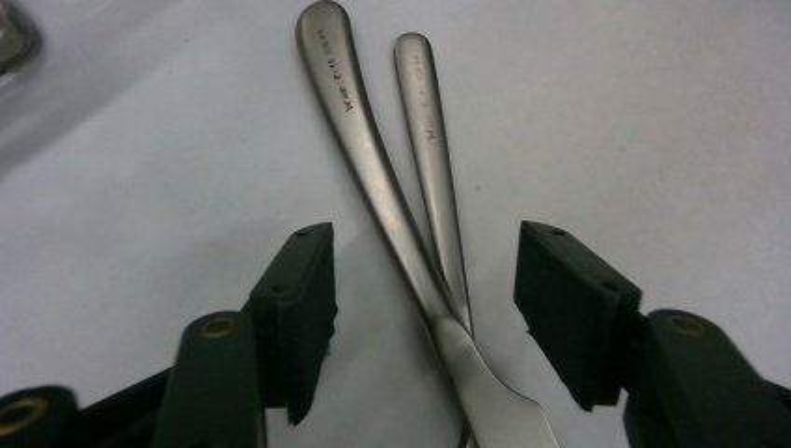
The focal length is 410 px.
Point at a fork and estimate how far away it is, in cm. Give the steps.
Position in the image: (431, 150)
Opposite edges: (409, 32), (459, 319)
Size in the image = √((459 − 409)² + (319 − 32)²) = 291 px
Actual size ≈ 9.5 cm
Distance = focal length × actual size / size in the image = 410 × 9.5 / 291 = 13.4 cm
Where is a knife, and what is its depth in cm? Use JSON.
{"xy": [392, 210], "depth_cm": 12.2}
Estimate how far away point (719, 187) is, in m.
0.146
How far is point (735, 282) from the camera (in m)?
0.142
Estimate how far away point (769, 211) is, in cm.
14.7
